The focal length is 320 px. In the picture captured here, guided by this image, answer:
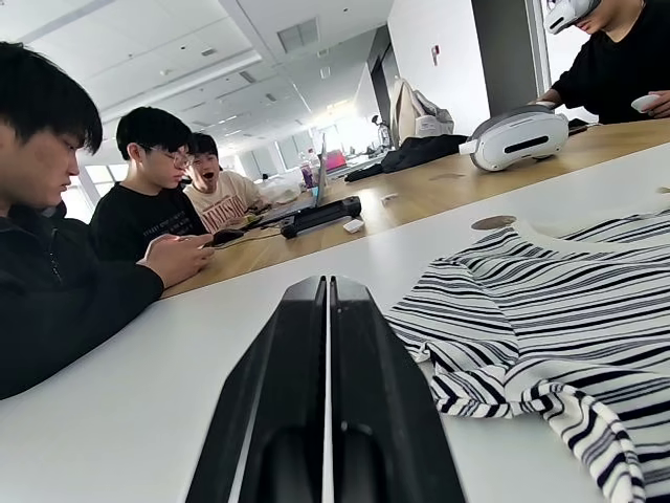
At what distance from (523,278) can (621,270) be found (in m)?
0.063

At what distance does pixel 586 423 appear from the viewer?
13.6 centimetres

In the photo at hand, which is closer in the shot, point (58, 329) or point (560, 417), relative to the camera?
point (560, 417)

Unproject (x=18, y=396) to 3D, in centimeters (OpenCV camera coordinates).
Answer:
(-40.3, 16.0, 39.4)

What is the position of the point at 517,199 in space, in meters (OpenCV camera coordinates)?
(0.276, -0.107, 0.484)

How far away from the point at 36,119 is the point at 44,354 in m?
0.345

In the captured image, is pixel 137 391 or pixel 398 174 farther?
pixel 398 174

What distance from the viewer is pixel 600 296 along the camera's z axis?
8.49 inches

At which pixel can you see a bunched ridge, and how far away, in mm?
(501, 393), 169 mm

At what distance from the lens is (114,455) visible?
0.760ft

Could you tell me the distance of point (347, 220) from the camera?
2.477ft

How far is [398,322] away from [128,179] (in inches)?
44.30

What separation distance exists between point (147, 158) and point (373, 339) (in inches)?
46.79

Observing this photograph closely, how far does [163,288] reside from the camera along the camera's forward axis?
62.6 centimetres

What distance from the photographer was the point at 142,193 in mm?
1055

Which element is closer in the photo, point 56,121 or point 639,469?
point 639,469

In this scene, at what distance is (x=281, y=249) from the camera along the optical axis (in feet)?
2.256

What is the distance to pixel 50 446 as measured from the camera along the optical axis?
0.264 metres
